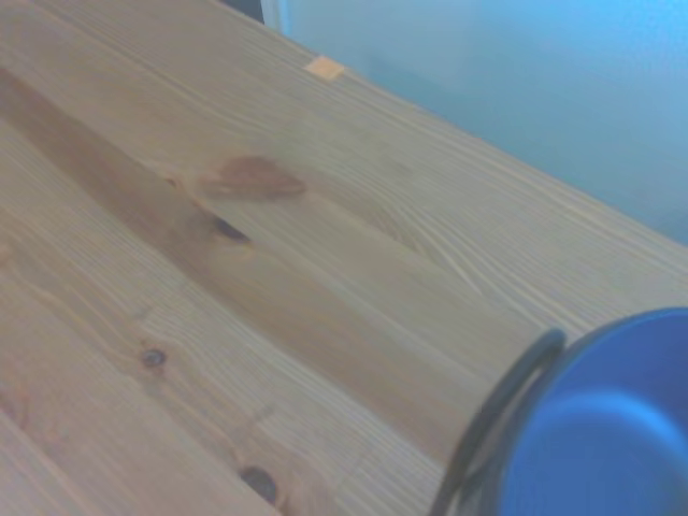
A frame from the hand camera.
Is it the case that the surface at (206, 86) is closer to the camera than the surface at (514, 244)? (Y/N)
N
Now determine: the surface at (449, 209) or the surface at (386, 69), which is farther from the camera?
surface at (386, 69)
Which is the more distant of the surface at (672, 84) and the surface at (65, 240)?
surface at (672, 84)
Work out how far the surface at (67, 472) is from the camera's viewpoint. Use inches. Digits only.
11.3
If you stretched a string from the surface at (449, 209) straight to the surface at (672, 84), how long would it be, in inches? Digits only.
8.8
